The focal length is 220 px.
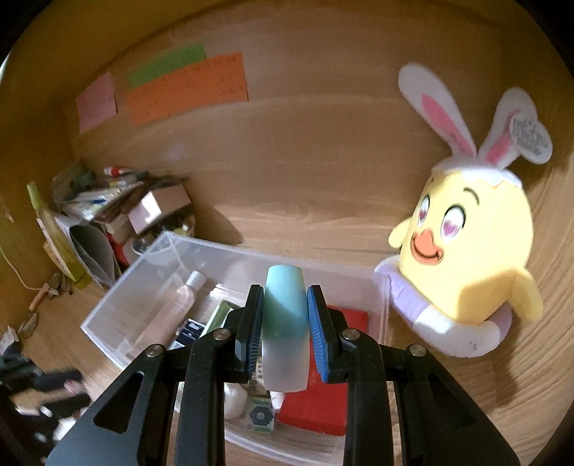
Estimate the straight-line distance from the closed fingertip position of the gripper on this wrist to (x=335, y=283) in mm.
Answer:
89

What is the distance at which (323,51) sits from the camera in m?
0.167

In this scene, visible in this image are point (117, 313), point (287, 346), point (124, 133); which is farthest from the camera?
point (124, 133)

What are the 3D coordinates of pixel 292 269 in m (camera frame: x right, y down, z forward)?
(0.006, 0.019, 0.131)

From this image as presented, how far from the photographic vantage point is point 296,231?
1.038 feet

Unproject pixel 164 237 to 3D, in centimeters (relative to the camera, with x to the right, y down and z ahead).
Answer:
(-14.6, -0.1, 24.6)

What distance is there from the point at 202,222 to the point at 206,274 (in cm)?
10.8

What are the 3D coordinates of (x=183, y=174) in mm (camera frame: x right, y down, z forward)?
(-148, -96, 300)

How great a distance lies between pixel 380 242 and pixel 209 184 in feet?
0.846

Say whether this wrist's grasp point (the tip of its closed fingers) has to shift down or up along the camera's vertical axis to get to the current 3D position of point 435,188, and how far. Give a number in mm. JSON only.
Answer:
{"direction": "up", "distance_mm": 81}

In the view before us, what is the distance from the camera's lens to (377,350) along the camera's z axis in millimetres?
67

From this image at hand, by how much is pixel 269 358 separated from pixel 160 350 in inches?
2.04

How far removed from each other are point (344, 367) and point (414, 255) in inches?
5.87

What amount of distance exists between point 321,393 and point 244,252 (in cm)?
14.7

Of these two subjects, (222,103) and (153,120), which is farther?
(153,120)

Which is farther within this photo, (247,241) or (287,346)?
(247,241)

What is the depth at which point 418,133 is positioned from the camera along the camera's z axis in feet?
0.633

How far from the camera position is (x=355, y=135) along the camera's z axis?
0.219m

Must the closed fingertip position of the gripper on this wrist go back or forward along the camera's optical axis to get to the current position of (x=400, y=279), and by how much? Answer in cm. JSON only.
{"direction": "forward", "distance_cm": 4.1}

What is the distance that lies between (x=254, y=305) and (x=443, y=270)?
0.145 metres

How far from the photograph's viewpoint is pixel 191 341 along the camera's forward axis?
0.203m

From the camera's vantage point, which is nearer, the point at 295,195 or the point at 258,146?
the point at 258,146

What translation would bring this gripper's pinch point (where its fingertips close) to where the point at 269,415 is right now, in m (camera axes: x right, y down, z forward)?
(-0.012, 0.111, 0.011)

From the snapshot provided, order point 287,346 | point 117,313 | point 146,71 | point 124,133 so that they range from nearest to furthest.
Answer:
point 287,346 < point 117,313 < point 146,71 < point 124,133

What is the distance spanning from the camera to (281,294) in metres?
0.114

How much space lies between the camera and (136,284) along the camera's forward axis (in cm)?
21.0

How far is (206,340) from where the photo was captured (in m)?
0.076
